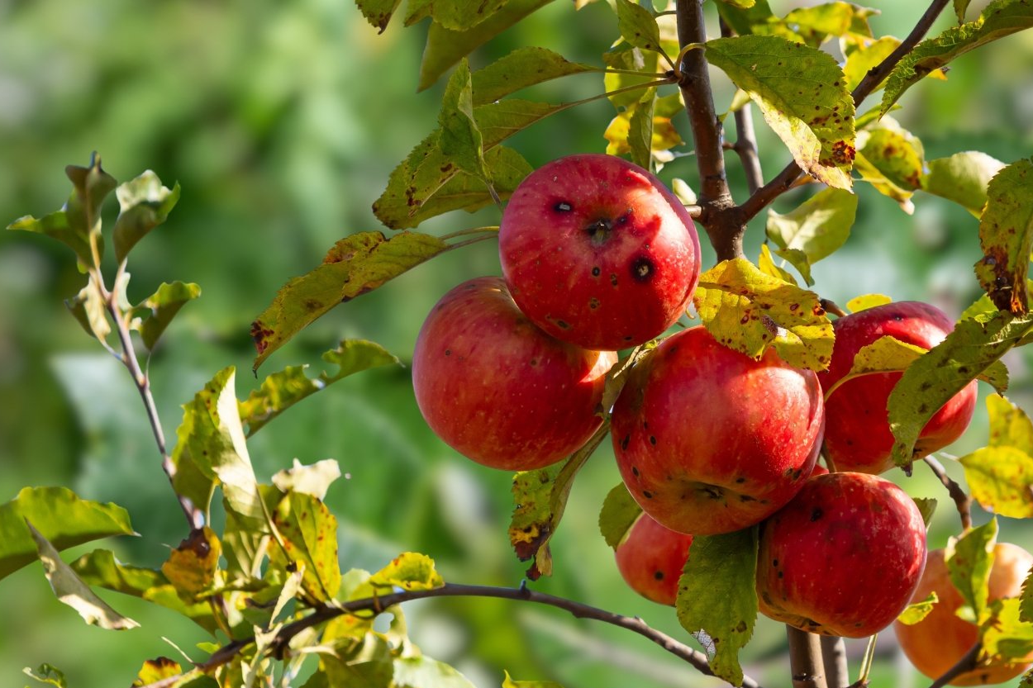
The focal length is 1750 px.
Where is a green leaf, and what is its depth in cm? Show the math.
Position in the image: (340, 283)
Edges: (253, 334), (430, 235)
Size in the image = sqrt((430 - 253)**2 + (334 - 235)**2) = 203 px
Real size ~ 7.2 cm
Distance = focal length * real size / size in the image = 1750 * 7.2 / 203 = 62.1 cm
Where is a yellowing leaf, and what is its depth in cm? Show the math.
Position in the image: (763, 315)
Edges: (698, 282), (830, 348)
Size in the image = sqrt((830 - 698)**2 + (348 - 282)**2) = 148 px
Real size ~ 5.0 cm
Distance = focal length * real size / size in the image = 1750 * 5.0 / 148 = 59.1 cm
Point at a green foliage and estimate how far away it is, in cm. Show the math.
Position in the image: (721, 598)
Edges: (720, 676), (722, 534)
Size in the image = sqrt((722 - 720)**2 + (676 - 534)**2) = 142 px
Real size ~ 5.0 cm
Distance = focal length * real size / size in the image = 1750 * 5.0 / 142 = 61.6 cm
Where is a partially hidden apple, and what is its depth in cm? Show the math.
Position in the image: (714, 434)
Edges: (611, 439), (820, 426)
Size in the image = sqrt((820 - 611)**2 + (439 - 426)**2) = 209 px
Real size ~ 7.2 cm
Distance = focal length * real size / size in the image = 1750 * 7.2 / 209 = 60.3 cm
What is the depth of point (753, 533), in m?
0.647
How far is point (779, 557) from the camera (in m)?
0.629
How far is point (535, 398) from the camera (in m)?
0.618
